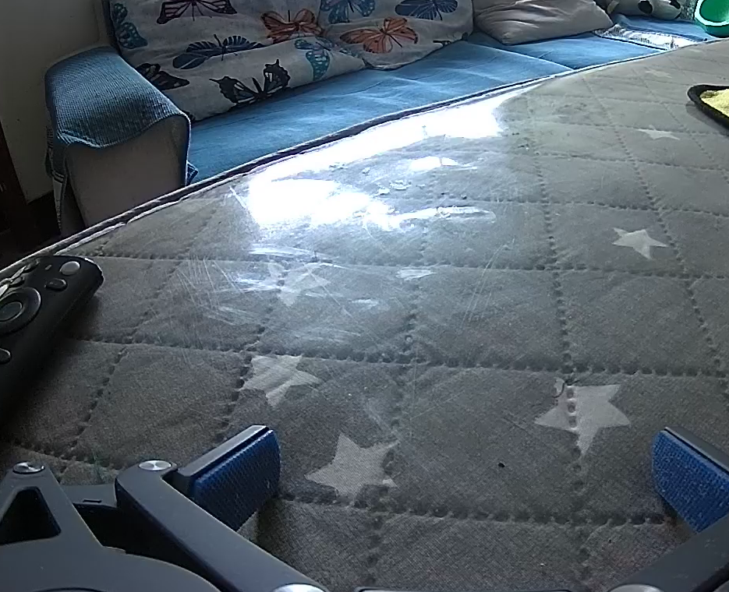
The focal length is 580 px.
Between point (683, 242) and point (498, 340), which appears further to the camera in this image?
point (683, 242)

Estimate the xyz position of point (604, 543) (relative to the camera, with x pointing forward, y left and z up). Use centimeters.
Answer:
(12.7, -5.8, -6.3)

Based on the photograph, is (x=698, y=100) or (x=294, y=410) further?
(x=698, y=100)

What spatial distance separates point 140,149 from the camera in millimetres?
884

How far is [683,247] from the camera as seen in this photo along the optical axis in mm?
223

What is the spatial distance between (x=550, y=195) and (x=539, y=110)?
119 mm

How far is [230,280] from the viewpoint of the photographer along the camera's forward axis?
0.770 ft

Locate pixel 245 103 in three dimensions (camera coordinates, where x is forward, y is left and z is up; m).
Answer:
(1.318, 0.295, 0.451)

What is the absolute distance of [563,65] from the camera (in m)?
1.439

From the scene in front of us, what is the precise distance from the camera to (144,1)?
1.289 metres

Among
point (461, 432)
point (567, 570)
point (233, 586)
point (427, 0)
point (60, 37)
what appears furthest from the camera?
point (427, 0)

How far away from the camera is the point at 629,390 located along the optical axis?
0.544 ft

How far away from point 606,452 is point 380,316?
92 millimetres

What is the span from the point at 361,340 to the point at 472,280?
51 mm

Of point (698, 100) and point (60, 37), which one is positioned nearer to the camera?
point (698, 100)

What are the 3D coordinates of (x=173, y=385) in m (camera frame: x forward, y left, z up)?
(0.190, 0.066, -0.030)

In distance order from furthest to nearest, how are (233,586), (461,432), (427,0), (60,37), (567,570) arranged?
(427,0) → (60,37) → (461,432) → (567,570) → (233,586)

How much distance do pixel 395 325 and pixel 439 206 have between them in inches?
3.32

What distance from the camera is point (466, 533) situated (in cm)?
13.6

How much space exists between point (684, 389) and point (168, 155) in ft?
2.967

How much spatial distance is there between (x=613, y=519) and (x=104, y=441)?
0.154 m

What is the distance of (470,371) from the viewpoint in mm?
181

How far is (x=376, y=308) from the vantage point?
21.1cm
